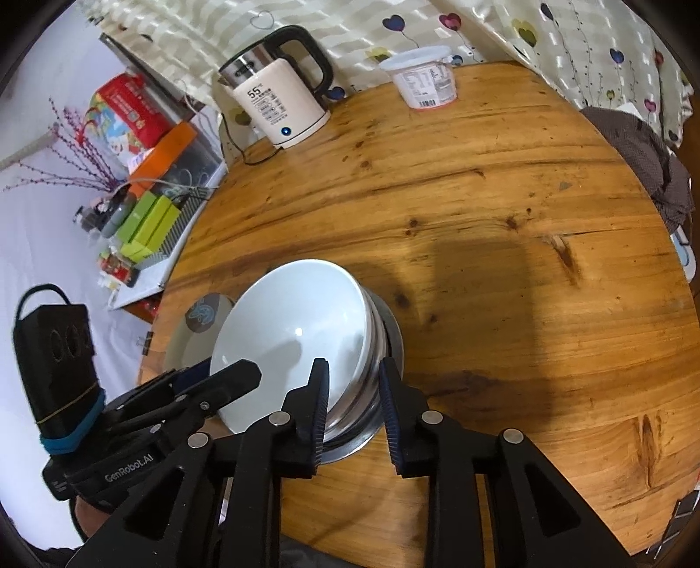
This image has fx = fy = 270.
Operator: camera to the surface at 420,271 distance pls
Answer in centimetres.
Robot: 21.0 cm
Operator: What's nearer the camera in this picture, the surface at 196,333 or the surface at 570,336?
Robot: the surface at 570,336
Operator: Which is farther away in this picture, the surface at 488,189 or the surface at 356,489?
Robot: the surface at 488,189
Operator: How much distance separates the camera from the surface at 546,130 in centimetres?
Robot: 20.9 cm
